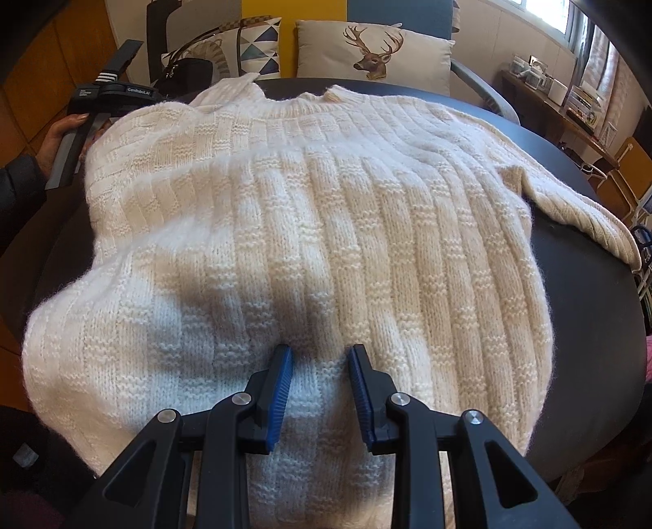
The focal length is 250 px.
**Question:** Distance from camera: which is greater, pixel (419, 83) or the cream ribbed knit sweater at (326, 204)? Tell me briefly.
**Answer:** I'd go with pixel (419, 83).

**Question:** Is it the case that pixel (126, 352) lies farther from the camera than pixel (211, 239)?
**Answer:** No.

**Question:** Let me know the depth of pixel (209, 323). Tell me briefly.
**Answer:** 11.3cm or so.

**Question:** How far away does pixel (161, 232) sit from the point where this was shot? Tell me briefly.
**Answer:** About 14.3cm.

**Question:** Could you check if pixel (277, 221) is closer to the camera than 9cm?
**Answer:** No.

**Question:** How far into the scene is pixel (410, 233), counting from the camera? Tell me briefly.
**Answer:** 13.0cm, roughly.

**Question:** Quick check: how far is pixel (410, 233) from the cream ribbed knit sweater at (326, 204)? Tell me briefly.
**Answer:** My estimate is 4.9cm.

